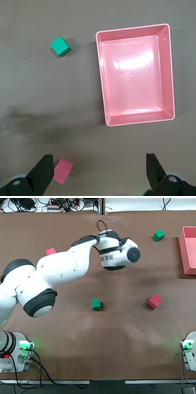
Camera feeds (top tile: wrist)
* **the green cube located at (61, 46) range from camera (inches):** 23.0
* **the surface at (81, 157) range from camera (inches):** 27.2
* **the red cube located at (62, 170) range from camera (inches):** 25.2
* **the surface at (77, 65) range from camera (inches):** 25.0
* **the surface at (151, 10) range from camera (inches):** 22.6
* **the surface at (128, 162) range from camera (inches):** 26.4
